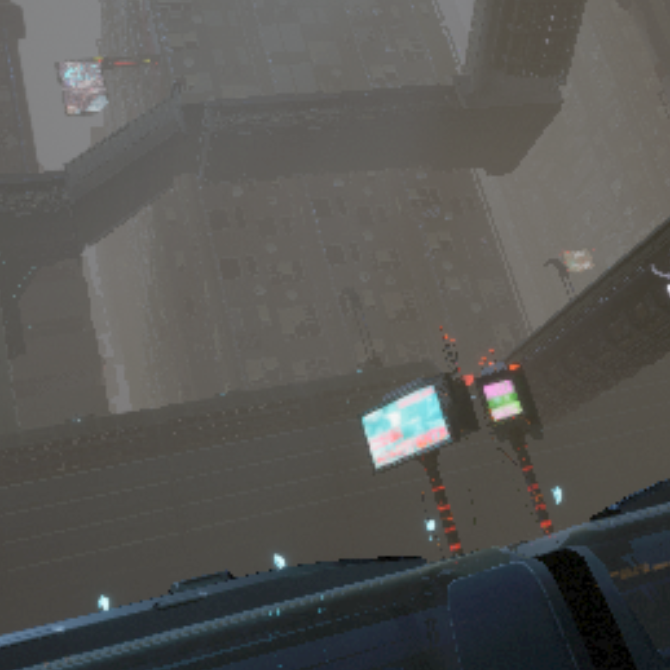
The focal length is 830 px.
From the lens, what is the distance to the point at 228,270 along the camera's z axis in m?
44.6

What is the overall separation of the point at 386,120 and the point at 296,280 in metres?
11.3

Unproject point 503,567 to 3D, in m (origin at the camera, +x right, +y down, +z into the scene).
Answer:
(1.38, 1.92, 6.76)

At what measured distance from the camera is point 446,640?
30.0 m

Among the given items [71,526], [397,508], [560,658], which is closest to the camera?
[560,658]

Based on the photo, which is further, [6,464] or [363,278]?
[363,278]

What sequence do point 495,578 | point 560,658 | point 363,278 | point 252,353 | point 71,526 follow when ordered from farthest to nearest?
point 363,278 > point 252,353 > point 71,526 > point 495,578 > point 560,658

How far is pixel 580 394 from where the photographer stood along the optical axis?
96.8ft

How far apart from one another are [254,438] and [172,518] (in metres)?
4.25

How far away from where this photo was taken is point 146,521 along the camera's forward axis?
28930 millimetres

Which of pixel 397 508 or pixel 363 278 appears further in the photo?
pixel 363 278

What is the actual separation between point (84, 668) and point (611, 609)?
8532 mm

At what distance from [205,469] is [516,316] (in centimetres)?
2546

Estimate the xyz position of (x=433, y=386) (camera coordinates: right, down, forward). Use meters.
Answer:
(2.25, 1.21, 18.91)

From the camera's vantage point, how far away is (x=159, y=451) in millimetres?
30416

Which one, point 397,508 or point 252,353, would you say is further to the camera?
point 252,353

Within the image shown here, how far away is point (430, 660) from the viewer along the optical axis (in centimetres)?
1225

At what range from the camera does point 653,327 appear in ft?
79.3

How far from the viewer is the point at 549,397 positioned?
30.0m

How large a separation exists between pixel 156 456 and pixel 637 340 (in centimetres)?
1713

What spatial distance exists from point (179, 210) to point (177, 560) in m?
26.6

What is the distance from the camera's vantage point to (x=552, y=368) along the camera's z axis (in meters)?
29.0

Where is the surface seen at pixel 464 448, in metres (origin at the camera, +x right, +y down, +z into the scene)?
(5.15, 4.58, 32.88)
